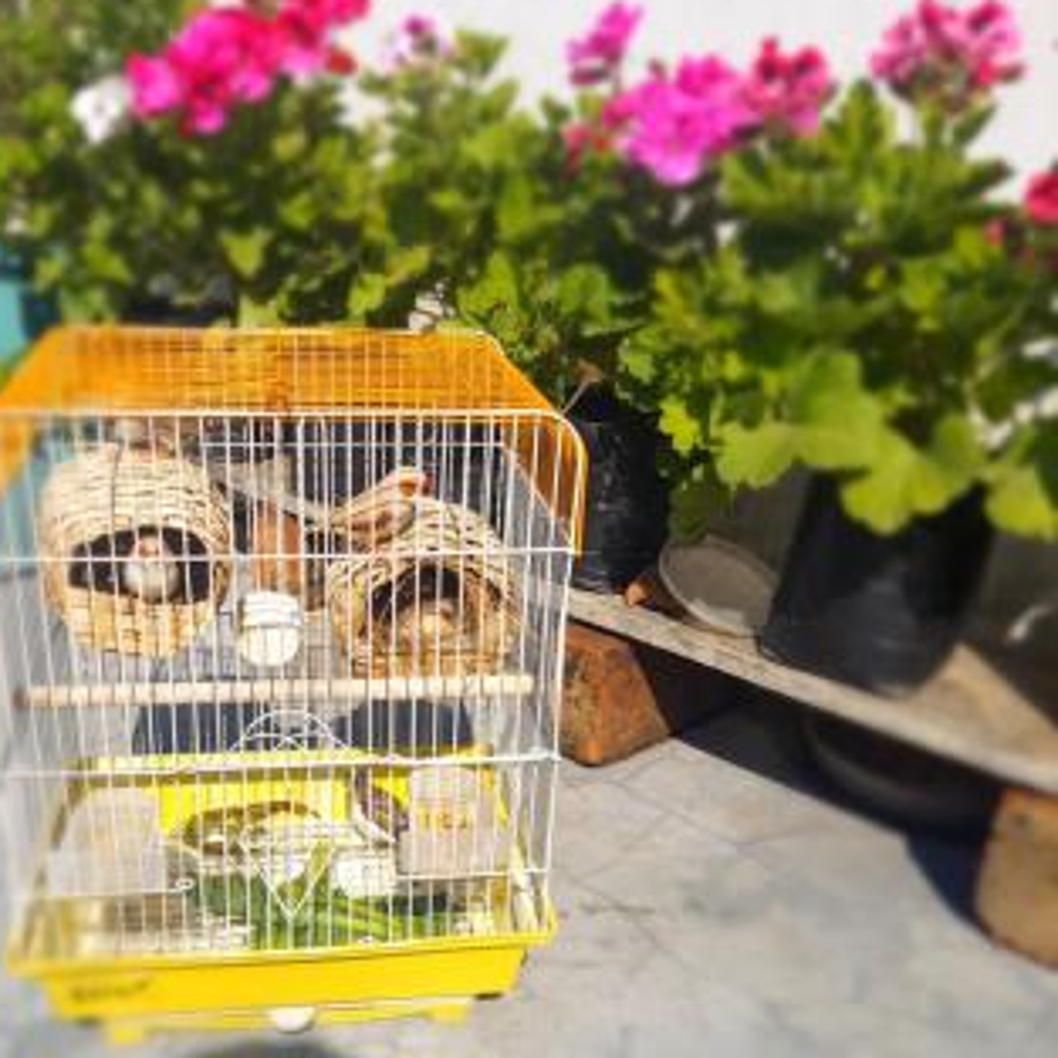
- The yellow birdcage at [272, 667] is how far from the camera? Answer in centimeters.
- It's roughly 85.7 centimeters from the lens.
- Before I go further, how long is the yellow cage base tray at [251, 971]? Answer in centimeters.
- 29.2 centimeters or so.
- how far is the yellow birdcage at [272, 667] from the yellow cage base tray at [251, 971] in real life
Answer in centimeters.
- My estimate is 17.6 centimeters.
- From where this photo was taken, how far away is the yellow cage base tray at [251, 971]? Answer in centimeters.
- The depth is 79.8 centimeters.
